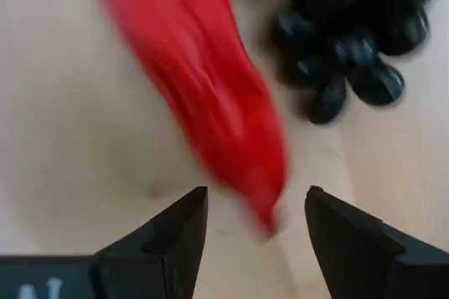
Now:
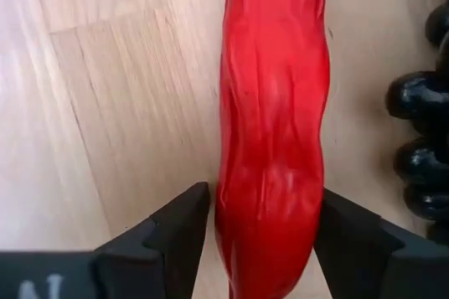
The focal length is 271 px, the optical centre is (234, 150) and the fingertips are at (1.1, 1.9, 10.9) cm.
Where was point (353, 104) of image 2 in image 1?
out of view
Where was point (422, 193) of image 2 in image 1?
[298, 61]
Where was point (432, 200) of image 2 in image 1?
[306, 67]
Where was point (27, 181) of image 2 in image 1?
out of view
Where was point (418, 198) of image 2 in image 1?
[295, 67]
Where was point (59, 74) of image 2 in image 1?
out of view
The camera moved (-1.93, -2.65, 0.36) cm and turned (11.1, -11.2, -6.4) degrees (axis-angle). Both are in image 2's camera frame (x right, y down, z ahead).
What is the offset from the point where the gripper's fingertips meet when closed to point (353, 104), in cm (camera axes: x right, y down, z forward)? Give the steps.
Same point in image 1: out of view, so can't triangulate
Estimated depth ~ 11.2 cm
Right of the camera = (x - centre x) * depth / focal length = (353 - 234) * 11.2 / 271 = 4.9 cm
Down from the camera = (y - centre y) * depth / focal length = (104 - 150) * 11.2 / 271 = -1.9 cm
Offset = (right, down, depth) - fingertips = (4.9, -1.9, 11.2) - (1.1, 1.9, 10.9) = (3.8, -3.8, 0.3) cm
Between the fingers? no
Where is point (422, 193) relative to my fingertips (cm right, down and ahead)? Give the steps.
Same point in image 1: (298, 61)
Lens distortion: small
Without the rotation = (298, 61) rotated by (-11.1, 11.2, 6.4) degrees = (360, 123)
Disparity in y = 123 - 193 = -70 px
Pixels from centre = 123 - 150 = -27 px
Depth = (focal length * move down - pixels from centre * move ahead) / disparity = (271 * (-2.65) - (-27) * 0.36) / (-70) = (-718.15 - (-9.72)) / (-70) = -708.43 / (-70) = 10.1 cm
Right of the camera = (x - centre x) * depth / focal length = (422 - 234) * 10.1 / 271 = 7.0 cm
Down from the camera = (y - centre y) * depth / focal length = (193 - 150) * 10.1 / 271 = 1.6 cm
Offset = (right, down, depth) - fingertips = (7.0, 1.6, 10.1) - (1.1, 1.9, 10.9) = (5.9, -0.3, -0.8) cm
Between the fingers? no
